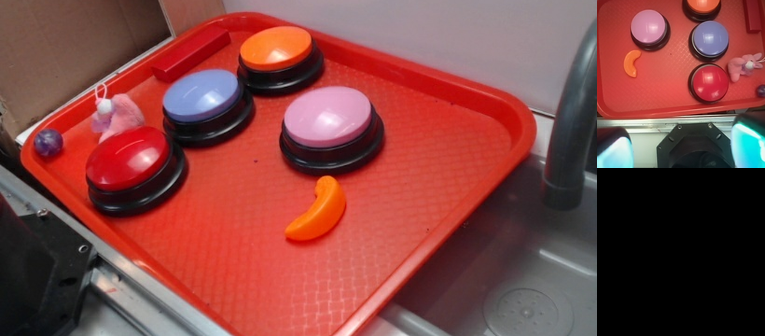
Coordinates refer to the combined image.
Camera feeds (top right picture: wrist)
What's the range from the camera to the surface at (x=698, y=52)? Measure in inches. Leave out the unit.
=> 11.1
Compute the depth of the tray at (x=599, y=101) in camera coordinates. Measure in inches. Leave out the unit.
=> 11.5
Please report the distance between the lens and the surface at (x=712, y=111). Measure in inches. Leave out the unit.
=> 11.4
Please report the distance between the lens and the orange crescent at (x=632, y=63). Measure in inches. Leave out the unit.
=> 11.7
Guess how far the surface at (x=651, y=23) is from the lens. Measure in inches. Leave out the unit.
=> 10.8
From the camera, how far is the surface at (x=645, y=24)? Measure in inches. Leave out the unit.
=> 10.8
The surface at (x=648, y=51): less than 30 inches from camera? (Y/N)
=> Y
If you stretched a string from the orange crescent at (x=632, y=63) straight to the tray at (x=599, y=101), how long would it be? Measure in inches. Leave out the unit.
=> 4.3
